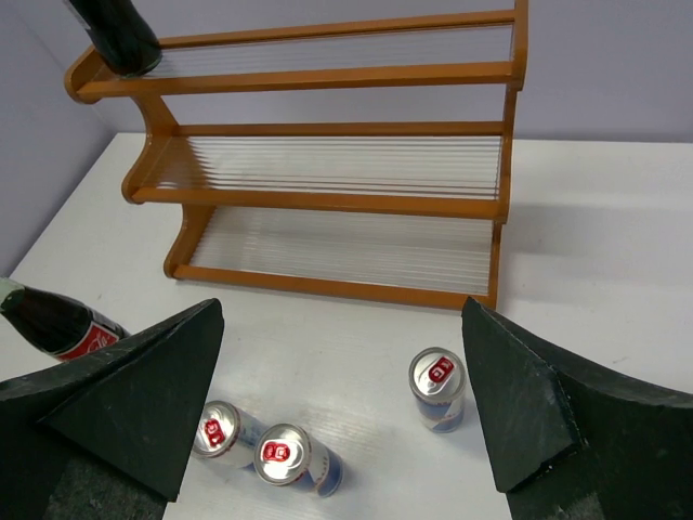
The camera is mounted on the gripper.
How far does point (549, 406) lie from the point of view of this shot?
80 mm.
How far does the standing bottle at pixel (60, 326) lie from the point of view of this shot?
426 mm.
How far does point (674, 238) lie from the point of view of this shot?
553 mm.
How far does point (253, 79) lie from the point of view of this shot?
421 mm.
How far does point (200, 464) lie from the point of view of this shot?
514 mm.
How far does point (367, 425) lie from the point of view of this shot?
502 mm.
